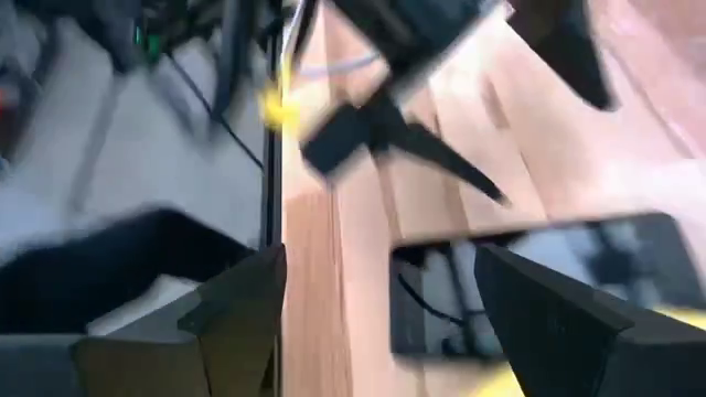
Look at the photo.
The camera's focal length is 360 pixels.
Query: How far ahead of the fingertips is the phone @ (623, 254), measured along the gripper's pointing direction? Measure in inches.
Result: Approx. 2.8 in.
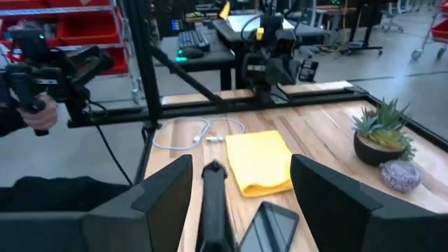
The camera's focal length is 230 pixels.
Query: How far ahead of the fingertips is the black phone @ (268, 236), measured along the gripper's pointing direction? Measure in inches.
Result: Approx. 7.9 in.
